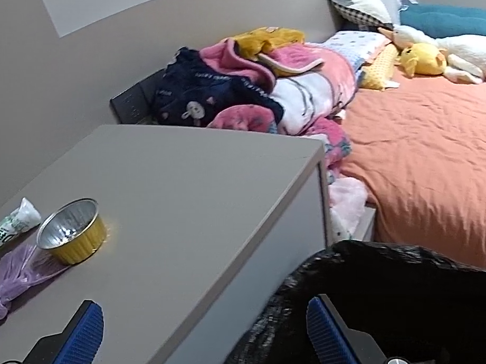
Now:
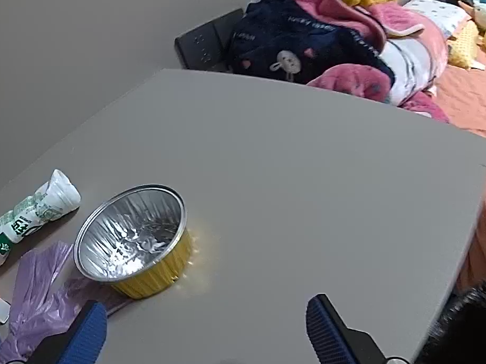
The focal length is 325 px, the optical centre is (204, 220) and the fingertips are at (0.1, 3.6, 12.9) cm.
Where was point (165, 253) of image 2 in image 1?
[85, 229]
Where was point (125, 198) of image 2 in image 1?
[68, 209]
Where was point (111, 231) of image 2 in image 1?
[59, 231]
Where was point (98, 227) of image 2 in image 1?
[51, 227]
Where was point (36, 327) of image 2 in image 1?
[12, 286]
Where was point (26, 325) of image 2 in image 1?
[6, 288]
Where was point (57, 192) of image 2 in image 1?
[25, 211]
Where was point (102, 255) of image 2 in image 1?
[53, 243]
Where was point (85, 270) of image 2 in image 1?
[42, 248]
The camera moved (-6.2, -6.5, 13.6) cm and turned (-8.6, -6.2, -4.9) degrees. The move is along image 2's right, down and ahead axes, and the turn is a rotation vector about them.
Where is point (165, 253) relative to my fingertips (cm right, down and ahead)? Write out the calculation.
Match in image 1: (85, 229)
Lens distortion: small
With the camera's turn undone = (85, 229) rotated by (8.6, 6.2, 4.9) degrees = (124, 172)
Shift in y = 172 − 253 = -81 px
Pixels from centre = 172 − 220 = -48 px
Depth = (focal length × move down − pixels from centre × move ahead) / shift = (325 × (-6.5) − (-48) × 13.6) / (-81) = (-2112.5 − (-652.8)) / (-81) = -1459.7 / (-81) = 18.0 cm
Right of the camera = (x − centre x) × depth / focal length = (165 − 204) × 18.0 / 325 = -2.2 cm
Down from the camera = (y − centre y) × depth / focal length = (253 − 220) × 18.0 / 325 = 1.8 cm
From the fingertips = (right, down, depth) − fingertips = (-2.2, 1.8, 18.0) − (0.1, 3.6, 12.9) = (-2.3, -1.8, 5.1) cm
If I closed now, would that point be between the fingertips? no
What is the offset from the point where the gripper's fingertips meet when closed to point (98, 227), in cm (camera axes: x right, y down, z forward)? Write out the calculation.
Match in image 1: (51, 227)
Lens distortion: noticeable, but triangulation still works here
With the camera's turn undone = (51, 227) rotated by (8.6, 6.2, 4.9) degrees = (93, 167)
Shift in y = 167 − 227 = -60 px
Pixels from centre = 167 − 220 = -53 px
Depth = (focal length × move down − pixels from centre × move ahead) / shift = (325 × (-6.5) − (-53) × 13.6) / (-60) = (-2112.5 − (-720.8)) / (-60) = -1391.7 / (-60) = 23.2 cm
Right of the camera ≈ -7.9 cm
Down from the camera ≈ 0.5 cm
From the fingertips = (right, down, depth) − fingertips = (-7.9, 0.5, 23.2) − (0.1, 3.6, 12.9) = (-8.0, -3.1, 10.3) cm
If I closed now, would that point be between the fingertips? no
